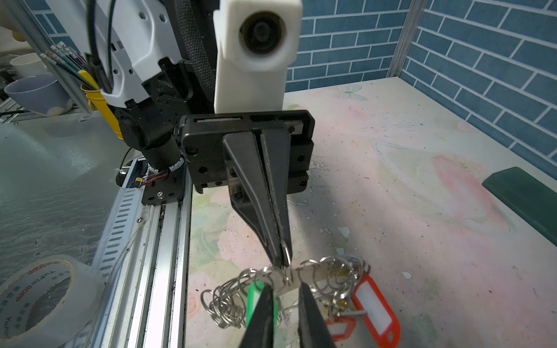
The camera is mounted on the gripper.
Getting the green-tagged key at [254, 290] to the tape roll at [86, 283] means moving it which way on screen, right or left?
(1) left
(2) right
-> (1) left
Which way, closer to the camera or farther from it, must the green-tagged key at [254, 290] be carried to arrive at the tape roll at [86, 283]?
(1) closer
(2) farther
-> (2) farther
